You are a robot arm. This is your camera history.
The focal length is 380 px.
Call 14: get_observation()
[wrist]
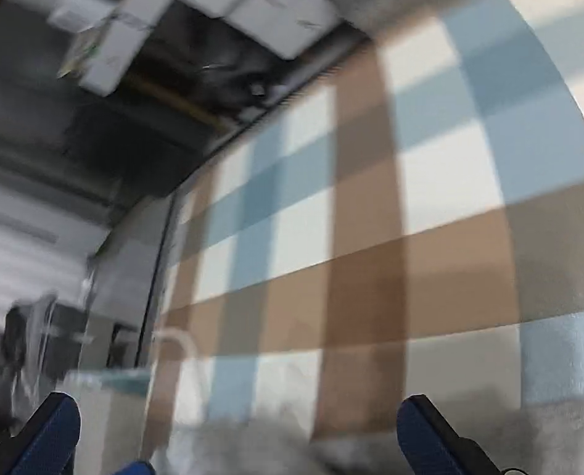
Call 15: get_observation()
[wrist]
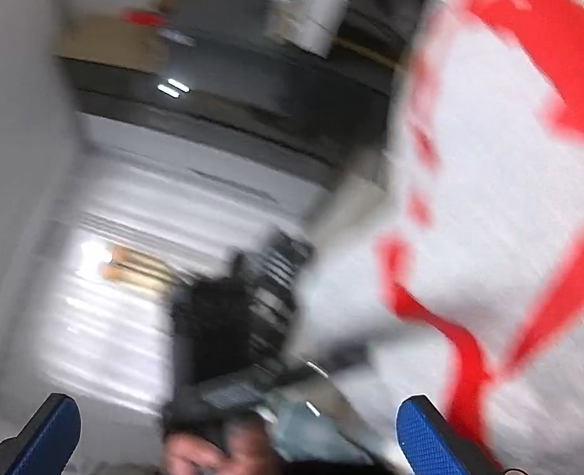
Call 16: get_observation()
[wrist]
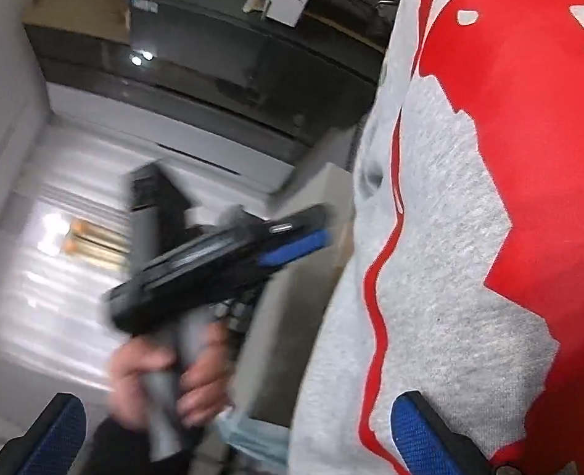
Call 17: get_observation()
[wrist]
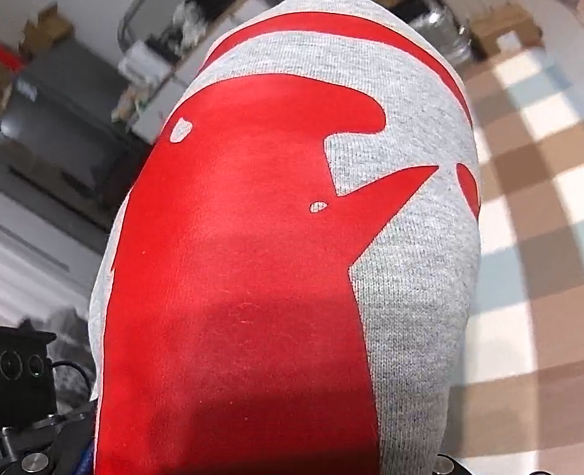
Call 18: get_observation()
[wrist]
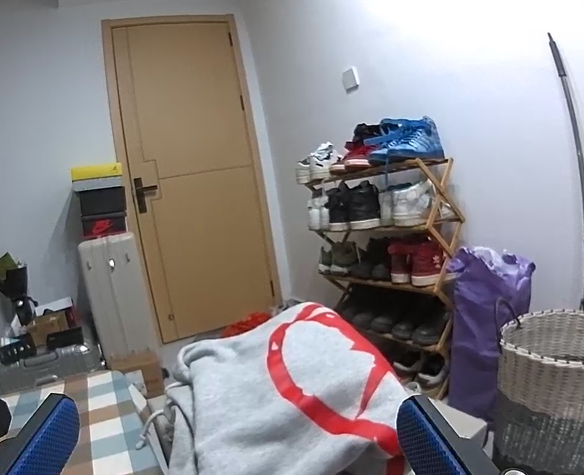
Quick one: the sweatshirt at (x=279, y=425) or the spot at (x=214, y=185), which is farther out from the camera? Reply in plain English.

The spot at (x=214, y=185), it's more distant.

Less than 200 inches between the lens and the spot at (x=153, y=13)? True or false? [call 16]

true

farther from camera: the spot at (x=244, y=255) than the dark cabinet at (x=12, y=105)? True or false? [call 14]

false

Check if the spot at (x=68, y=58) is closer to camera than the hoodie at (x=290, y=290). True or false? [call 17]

false

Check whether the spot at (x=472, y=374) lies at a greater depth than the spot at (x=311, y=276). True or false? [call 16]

false

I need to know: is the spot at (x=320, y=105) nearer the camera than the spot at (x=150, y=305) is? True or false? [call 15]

true

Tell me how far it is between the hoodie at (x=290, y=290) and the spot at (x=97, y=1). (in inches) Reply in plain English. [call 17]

The distance is about 86.8 inches.

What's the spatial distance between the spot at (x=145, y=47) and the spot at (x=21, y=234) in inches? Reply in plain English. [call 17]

It's about 82.9 inches.

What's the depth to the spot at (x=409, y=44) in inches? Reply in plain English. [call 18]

Looks like 46.5 inches.

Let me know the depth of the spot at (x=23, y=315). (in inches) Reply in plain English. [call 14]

It's about 68.1 inches away.

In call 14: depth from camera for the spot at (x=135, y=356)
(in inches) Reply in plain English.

I'd estimate 60.4 inches.

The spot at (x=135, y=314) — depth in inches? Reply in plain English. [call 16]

Maybe 7.6 inches.

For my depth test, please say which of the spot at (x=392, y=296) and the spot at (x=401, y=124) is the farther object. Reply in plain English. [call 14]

The spot at (x=401, y=124) is the farther one.

